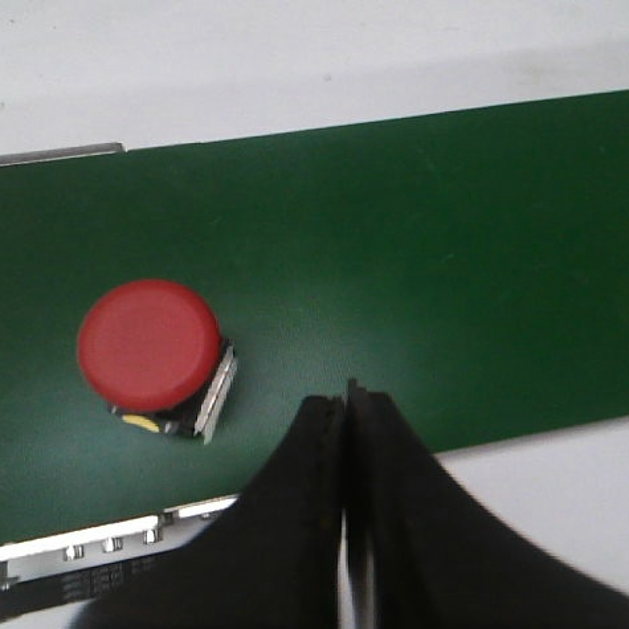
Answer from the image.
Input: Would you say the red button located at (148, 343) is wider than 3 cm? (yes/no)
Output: Yes.
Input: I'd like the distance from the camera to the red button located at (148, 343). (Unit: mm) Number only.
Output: 204
